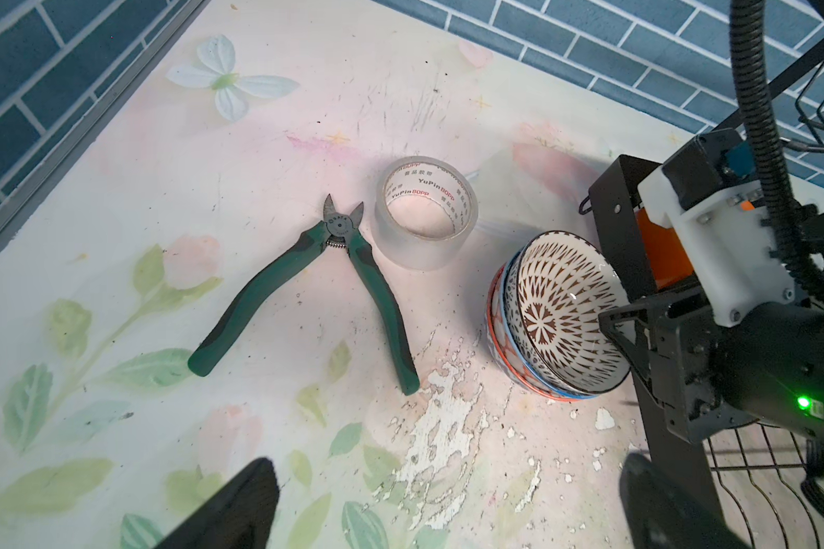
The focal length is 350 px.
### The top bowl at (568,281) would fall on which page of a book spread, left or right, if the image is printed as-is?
right

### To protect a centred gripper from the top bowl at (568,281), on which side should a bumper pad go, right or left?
right

